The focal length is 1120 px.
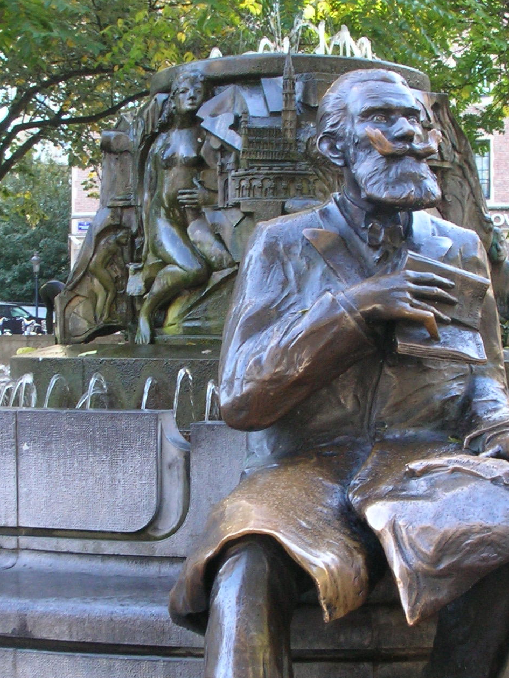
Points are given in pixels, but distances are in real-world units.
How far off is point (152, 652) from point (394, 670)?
31.4 inches

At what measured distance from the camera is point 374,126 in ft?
10.6

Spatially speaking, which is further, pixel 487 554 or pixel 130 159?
pixel 130 159

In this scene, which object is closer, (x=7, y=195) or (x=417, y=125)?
(x=417, y=125)

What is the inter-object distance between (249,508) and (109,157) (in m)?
6.44

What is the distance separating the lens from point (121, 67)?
16.7m

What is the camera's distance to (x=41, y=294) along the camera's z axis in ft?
147

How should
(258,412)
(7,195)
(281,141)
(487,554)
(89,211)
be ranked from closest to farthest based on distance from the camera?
(487,554) → (258,412) → (281,141) → (7,195) → (89,211)

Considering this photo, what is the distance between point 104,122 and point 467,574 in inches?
796

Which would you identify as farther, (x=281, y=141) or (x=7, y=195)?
(x=7, y=195)

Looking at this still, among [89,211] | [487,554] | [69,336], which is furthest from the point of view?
[89,211]

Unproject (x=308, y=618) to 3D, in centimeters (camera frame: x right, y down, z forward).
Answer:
(17, 86, 341)

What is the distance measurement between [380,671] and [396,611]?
194mm

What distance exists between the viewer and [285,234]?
3.42m

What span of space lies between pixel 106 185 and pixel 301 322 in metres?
6.18

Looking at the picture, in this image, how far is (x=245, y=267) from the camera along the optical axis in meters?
3.42

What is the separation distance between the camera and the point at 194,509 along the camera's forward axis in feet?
14.1

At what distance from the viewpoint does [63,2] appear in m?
11.1

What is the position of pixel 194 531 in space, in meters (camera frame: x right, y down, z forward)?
(-0.23, 0.74, 4.32)

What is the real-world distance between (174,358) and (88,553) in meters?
1.88

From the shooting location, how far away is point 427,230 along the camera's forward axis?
139 inches

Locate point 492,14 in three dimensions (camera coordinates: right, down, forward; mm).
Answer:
(3274, -4462, 15623)

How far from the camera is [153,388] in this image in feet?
20.5
